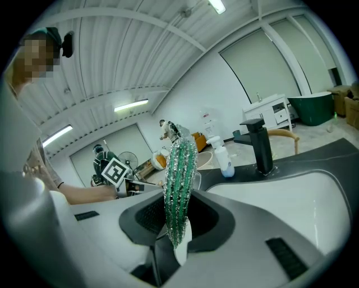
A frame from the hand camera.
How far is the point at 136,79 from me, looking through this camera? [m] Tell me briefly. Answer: Roughly 1.86 m from the viewpoint.
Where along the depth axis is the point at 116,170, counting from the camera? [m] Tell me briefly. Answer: The depth is 0.21 m.
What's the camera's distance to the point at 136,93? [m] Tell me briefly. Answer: I'd estimate 2.19 m.
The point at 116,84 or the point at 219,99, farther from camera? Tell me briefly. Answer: The farther one is the point at 219,99.
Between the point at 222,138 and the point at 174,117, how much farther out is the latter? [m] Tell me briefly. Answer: Roughly 1.06 m.
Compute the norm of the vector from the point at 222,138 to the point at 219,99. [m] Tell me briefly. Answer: Just about 1.26 m.
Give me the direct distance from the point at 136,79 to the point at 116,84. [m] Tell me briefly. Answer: It comes to 0.59 m.
